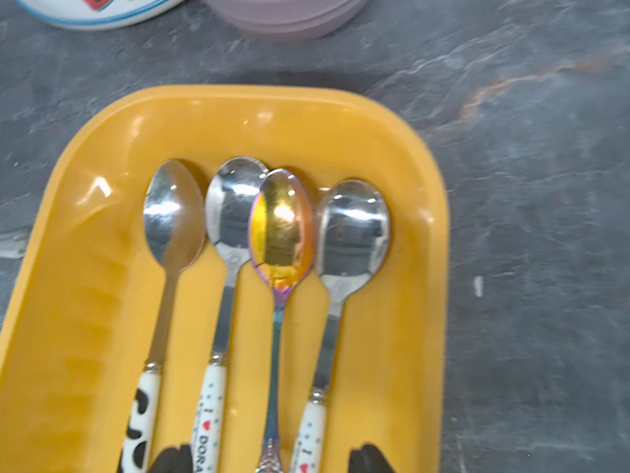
- In a photo editor, should I drag the steel spoon at (173,197) right or left to bring it horizontally closer to the iridescent spoon at (283,241)?
- right
- Suppose the picture is reflected across a vertical line. Would the iridescent spoon at (283,241) then sit to the right or left of the steel spoon at (173,197)?
- left
